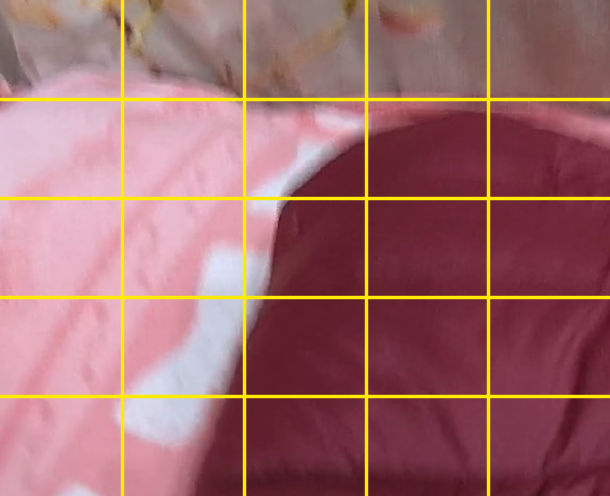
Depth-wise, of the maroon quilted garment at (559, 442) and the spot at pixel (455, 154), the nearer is the maroon quilted garment at (559, 442).
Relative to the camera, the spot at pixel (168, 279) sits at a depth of 12 inches.
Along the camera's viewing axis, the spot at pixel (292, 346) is 6 inches out.
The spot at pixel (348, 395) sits 5 inches from the camera.
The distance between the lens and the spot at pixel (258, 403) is 6 inches.
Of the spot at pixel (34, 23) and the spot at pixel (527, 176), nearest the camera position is the spot at pixel (527, 176).
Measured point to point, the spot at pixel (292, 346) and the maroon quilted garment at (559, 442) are 3 inches apart.
